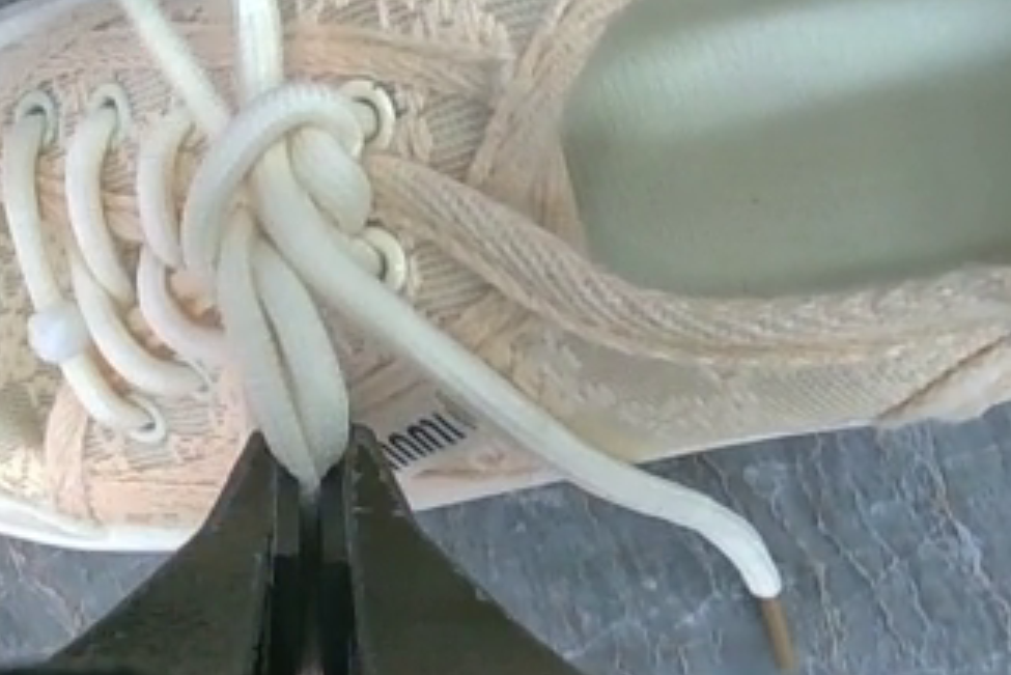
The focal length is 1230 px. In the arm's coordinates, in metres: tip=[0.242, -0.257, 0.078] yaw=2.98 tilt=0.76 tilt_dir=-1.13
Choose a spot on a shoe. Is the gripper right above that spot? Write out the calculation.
Shoe: pixel (869, 94)
Going straight down, the gripper lands at: (512, 316)
Error right in the picture ≈ 0.057 m
Error up in the picture ≈ 0.045 m
Picture right, in the arm's axes = (cos(yaw), sin(yaw)) = (cos(2.98), sin(2.98)) = (-0.987, 0.161)
Picture up, in the arm's axes = (-sin(yaw), cos(yaw)) = (-0.161, -0.987)
Move = error right × picture right + error up × picture up = 0.057 × (-0.987, 0.161) + 0.045 × (-0.161, -0.987) = (-0.064, -0.035) m
Goal = tip + move = (0.242, -0.257) + (-0.064, -0.035) = (0.178, -0.292) m
Length of the move = √((-0.064)² + (-0.035)²) = 0.073 m
Lined up (within 0.02 m)? 0.073 ≥ 0.02, so no
